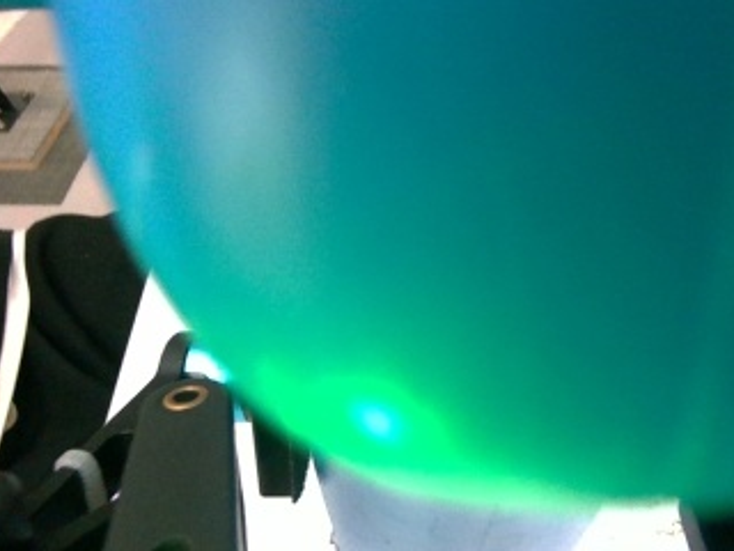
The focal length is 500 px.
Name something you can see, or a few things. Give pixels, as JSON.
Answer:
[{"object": "blue bottle", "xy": [473, 230]}]

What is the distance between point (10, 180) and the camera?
1.29 metres

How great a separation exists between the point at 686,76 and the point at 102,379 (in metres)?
0.37

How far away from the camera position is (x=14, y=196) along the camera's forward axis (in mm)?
1249

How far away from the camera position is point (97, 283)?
1.289 ft

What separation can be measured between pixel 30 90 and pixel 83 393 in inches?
63.24

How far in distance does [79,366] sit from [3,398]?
0.145ft

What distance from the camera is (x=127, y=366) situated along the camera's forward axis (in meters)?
0.24

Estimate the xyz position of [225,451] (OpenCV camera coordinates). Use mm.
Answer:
(-18, 22, 63)

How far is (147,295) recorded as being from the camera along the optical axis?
0.26m

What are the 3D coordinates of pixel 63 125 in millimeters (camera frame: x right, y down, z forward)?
(-862, -427, 1438)

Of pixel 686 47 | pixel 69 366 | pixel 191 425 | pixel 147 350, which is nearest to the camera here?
pixel 686 47

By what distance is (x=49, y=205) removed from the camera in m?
1.22

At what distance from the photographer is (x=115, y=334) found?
0.37 meters

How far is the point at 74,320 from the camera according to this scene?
0.37 metres

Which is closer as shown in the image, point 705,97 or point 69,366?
point 705,97

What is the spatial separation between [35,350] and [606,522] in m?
0.36
